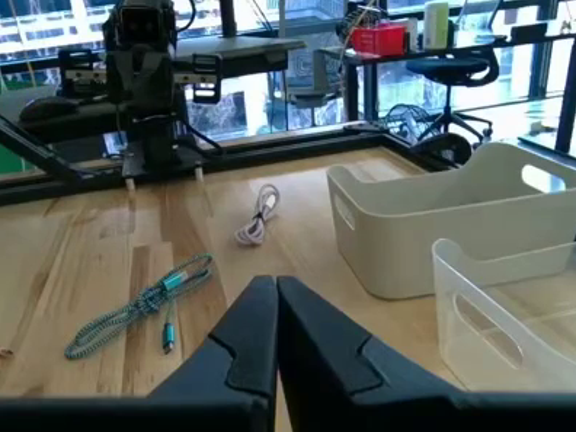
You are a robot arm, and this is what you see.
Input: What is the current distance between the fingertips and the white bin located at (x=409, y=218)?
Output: About 10.6 in.
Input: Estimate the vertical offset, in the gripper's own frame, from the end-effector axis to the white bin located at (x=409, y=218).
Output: Down by 2.8 in.
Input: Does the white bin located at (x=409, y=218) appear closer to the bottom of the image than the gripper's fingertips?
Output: No.
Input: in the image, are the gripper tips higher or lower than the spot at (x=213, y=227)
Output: Lower.
